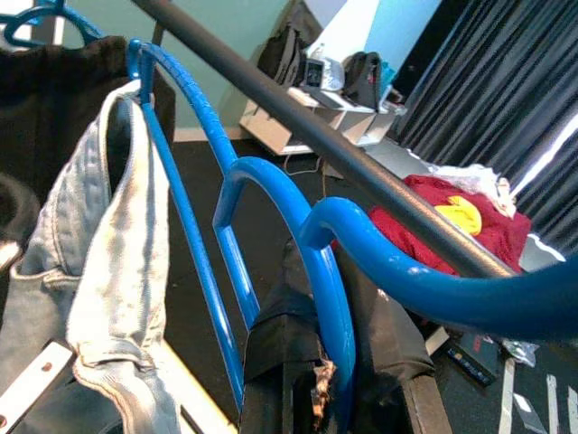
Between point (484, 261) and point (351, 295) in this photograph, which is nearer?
point (351, 295)

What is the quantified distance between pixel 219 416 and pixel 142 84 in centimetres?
92.4

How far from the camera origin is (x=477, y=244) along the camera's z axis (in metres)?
0.165

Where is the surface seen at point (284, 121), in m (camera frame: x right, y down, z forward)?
(-0.003, -0.051, 0.201)

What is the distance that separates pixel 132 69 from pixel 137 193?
0.075 meters

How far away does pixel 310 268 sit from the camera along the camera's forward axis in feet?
0.227

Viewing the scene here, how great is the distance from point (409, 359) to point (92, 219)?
0.644 ft

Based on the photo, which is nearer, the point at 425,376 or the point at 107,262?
the point at 425,376

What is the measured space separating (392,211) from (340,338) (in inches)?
4.86

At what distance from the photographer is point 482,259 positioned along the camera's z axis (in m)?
0.160

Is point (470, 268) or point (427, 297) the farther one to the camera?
point (470, 268)

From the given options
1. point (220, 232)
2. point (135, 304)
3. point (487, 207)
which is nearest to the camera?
point (220, 232)

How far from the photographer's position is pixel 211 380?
3.155 ft

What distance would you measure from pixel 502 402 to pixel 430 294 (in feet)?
5.287

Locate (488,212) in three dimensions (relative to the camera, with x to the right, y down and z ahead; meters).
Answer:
(0.760, -0.007, 1.385)

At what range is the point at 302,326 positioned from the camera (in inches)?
2.55

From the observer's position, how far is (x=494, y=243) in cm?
123.8

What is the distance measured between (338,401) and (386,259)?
2.6 cm

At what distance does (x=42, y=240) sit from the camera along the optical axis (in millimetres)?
233

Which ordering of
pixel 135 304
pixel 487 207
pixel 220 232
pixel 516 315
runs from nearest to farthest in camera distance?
pixel 516 315 < pixel 220 232 < pixel 135 304 < pixel 487 207

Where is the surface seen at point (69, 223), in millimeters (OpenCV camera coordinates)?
(-133, 6, 219)

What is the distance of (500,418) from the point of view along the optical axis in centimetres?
126.1

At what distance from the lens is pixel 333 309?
0.213 feet
